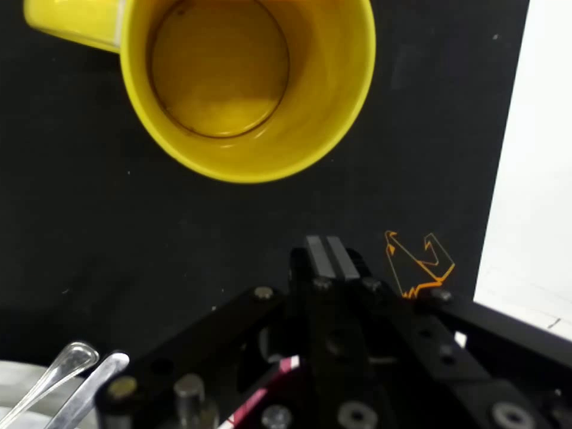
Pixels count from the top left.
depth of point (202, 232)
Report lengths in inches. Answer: 9.7 in
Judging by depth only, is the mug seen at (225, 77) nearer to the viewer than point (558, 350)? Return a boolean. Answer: false
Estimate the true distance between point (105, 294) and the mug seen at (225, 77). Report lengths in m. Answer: 0.149 m
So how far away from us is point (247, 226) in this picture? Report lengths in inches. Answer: 10.0 in
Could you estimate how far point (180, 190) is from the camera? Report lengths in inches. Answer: 9.2 in
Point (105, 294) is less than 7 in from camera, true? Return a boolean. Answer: false
